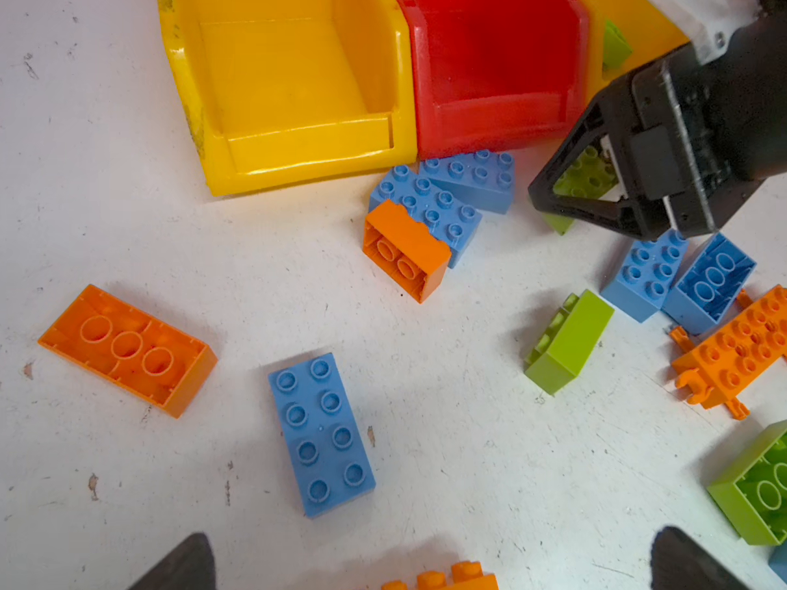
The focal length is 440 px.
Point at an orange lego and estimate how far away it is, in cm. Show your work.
Position in the image: (108, 336)
Edge pixels: (63, 312), (200, 386)
Span in the image = √((200 - 63)² + (386 - 312)²) = 156 px
Real span ≈ 6.9 cm
Depth = focal length · real span / span in the image = 440 · 6.9 / 156 = 19.5 cm
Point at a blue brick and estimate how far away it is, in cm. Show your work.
Position in the image: (333, 474)
Edge pixels: (299, 363), (342, 503)
Span in the image = √((342 - 299)² + (503 - 363)²) = 146 px
Real span ≈ 6.4 cm
Depth = focal length · real span / span in the image = 440 · 6.4 / 146 = 19.3 cm
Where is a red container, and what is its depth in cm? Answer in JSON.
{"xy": [494, 12], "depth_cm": 35.0}
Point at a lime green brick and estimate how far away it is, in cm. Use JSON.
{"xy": [784, 472], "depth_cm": 23.2}
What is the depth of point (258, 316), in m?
0.238
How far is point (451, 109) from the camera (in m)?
0.265
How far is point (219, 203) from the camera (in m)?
0.263
